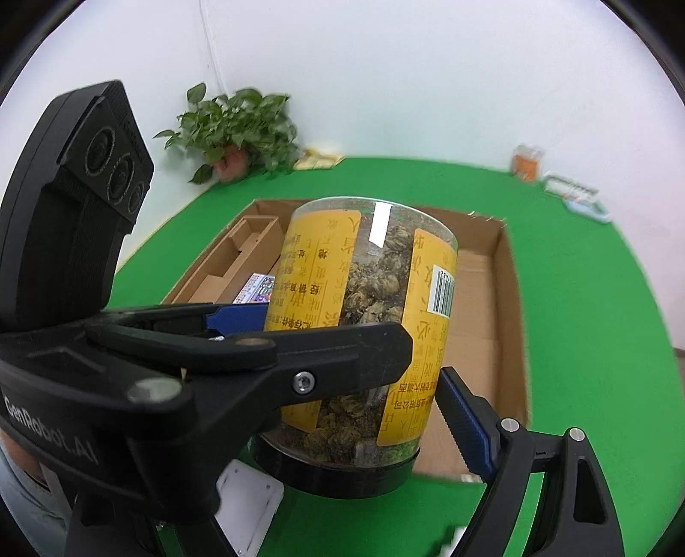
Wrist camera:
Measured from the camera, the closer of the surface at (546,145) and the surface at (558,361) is the surface at (558,361).
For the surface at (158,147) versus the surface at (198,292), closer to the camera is the surface at (198,292).
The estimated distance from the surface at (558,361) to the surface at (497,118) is 0.670 meters.
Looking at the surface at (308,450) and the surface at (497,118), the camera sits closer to the surface at (308,450).
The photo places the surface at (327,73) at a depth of 0.587 meters.
